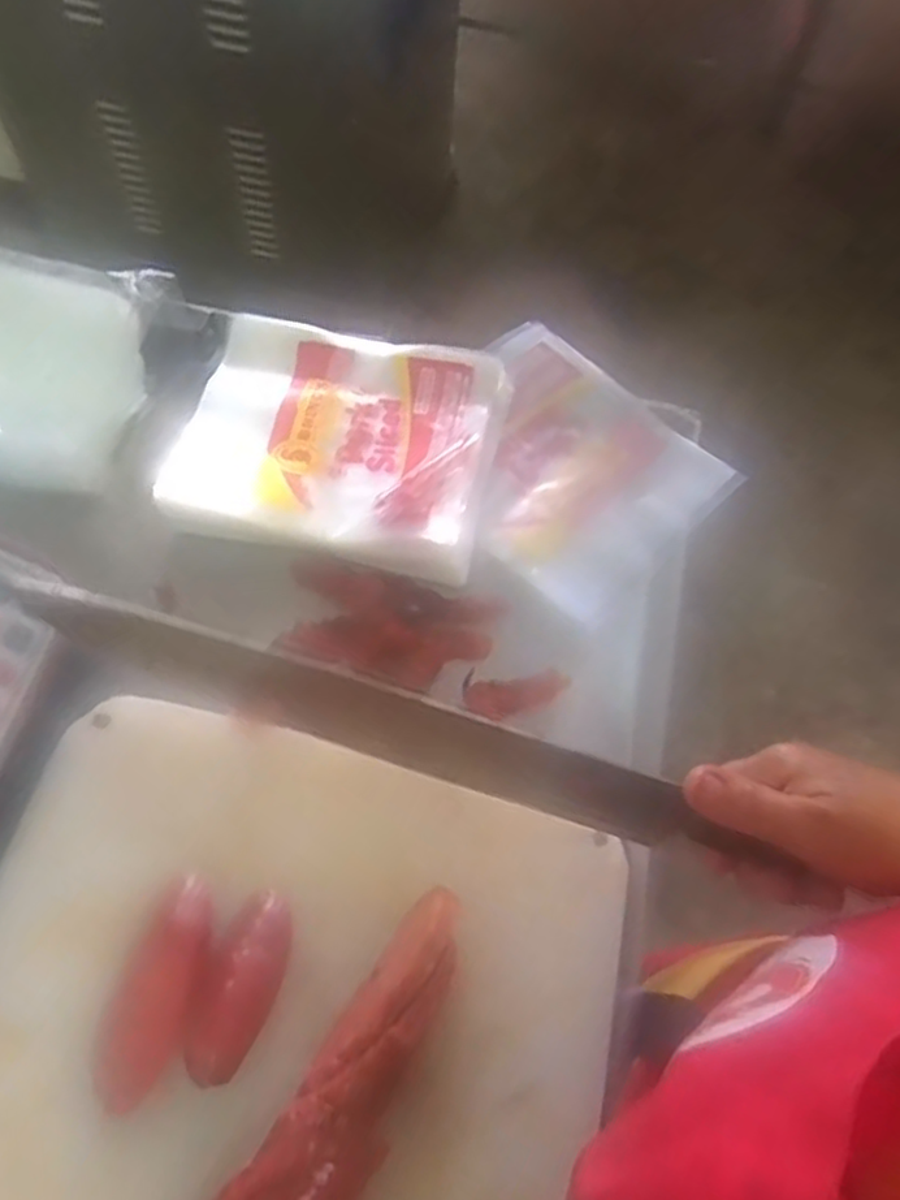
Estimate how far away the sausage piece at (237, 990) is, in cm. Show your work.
Endpoints: (278, 896), (201, 1087)
Actual size ≈ 9.1 cm
Size in the image = √((278 − 201)² + (1087 − 896)²) = 206 px
Focal length ≈ 860 px
Distance = focal length × actual size / size in the image = 860 × 9.1 / 206 = 38.0 cm
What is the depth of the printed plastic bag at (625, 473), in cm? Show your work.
Endpoints: (491, 344), (710, 512)
Actual size ≈ 18.1 cm
Size in the image = √((710 − 491)² + (512 − 344)²) = 276 px
Distance = focal length × actual size / size in the image = 860 × 18.1 / 276 = 56.4 cm
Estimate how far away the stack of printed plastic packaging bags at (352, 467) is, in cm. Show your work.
Endpoints: (161, 460), (475, 531)
Actual size ≈ 20.3 cm
Size in the image = √((475 − 161)² + (531 − 460)²) = 322 px
Distance = focal length × actual size / size in the image = 860 × 20.3 / 322 = 54.2 cm
